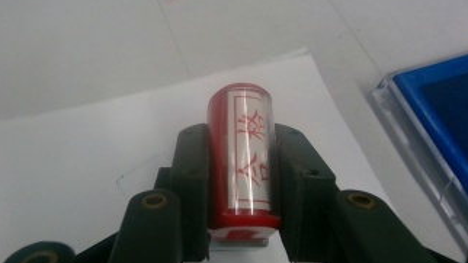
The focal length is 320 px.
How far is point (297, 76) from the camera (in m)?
0.15
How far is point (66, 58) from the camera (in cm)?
15.2
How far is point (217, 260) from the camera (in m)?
0.12
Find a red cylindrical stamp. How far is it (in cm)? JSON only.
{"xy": [243, 221], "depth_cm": 8.1}
